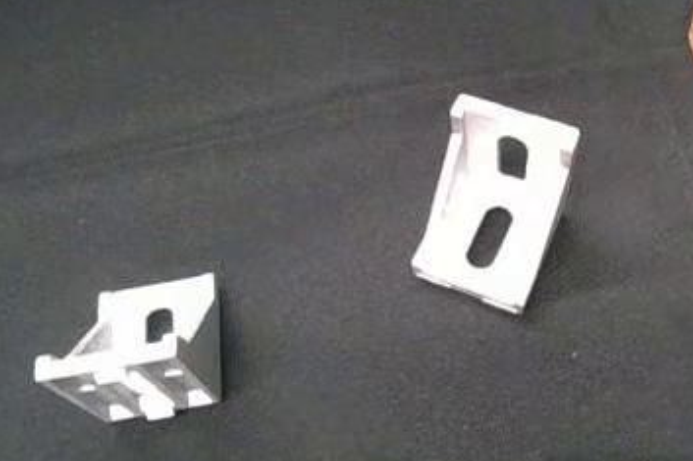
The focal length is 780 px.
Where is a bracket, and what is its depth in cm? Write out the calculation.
Pixel: (150, 356)
Opposite edges: (34, 374), (219, 339)
Apparent size = √((219 - 34)² + (374 - 339)²) = 188 px
True size ≈ 4.9 cm
Distance from the camera = focal length · true size / apparent size = 780 · 4.9 / 188 = 20.3 cm
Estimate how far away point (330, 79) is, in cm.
27.3
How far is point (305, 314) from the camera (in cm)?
23.2
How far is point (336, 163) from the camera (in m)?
0.257
